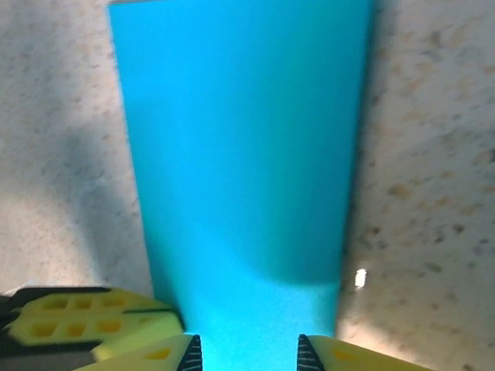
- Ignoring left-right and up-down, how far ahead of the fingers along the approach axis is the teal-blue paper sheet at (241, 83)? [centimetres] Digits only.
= 3.2
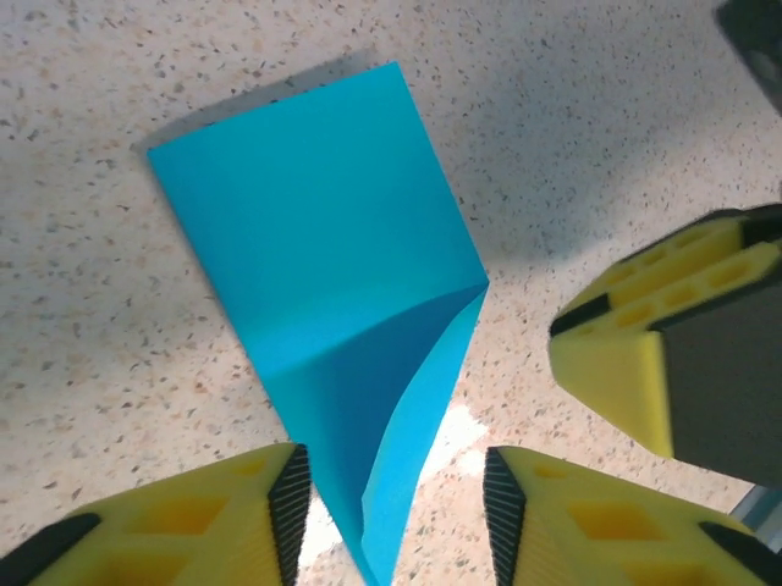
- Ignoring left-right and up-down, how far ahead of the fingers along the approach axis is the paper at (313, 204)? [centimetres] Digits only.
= 10.2
